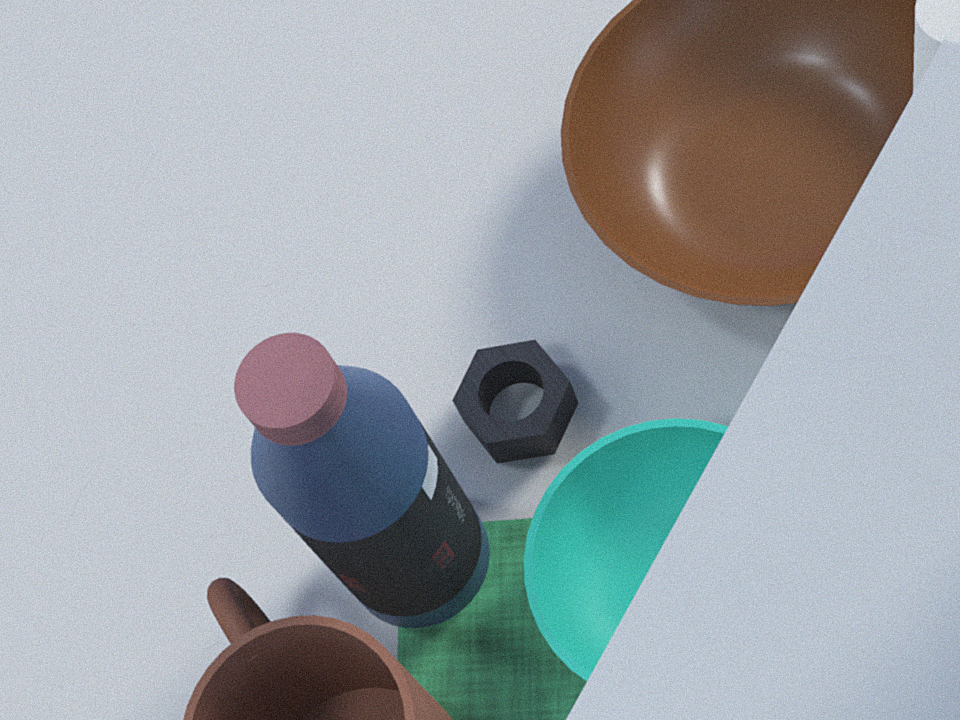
Query: Depth estimate for point <831, 0>, please. Give it in centimeters.
Result: 66.5 cm.
Query: Now find how far the bottle at <361, 482> is from the bowl at <733, 135>. Give it in centimeters.
Result: 24.5 cm.
Query: Hey, which is nearer the camera, point <327, 680> or the bottle at <361, 482>?
Result: The bottle at <361, 482>.
Query: Tell me the distance from the camera to the bowl at <733, 135>. Give it in centimeters.
Result: 67.4 cm.
Query: What distance is there between the nut at <503, 374> and point <831, 0> in centimeters?
Result: 19.5 cm.
Query: Is it the case that point <715, 536> lies farther from the camera than the mug at <301, 669>?
Result: No.
Query: camera to the nut at <503, 374> distance pls
Give it in centimeters.
Result: 64.3 cm.
